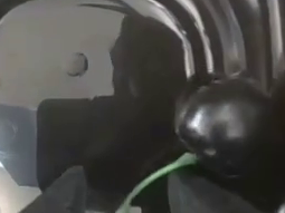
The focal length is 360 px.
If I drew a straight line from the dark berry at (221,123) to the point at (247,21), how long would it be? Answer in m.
0.035 m
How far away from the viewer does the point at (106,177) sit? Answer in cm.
12.2 cm
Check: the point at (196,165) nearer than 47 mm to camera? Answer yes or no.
no
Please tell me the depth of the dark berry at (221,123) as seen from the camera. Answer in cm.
10.4 cm
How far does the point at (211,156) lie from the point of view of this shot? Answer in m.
0.106 m
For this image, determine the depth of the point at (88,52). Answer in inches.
4.7 in
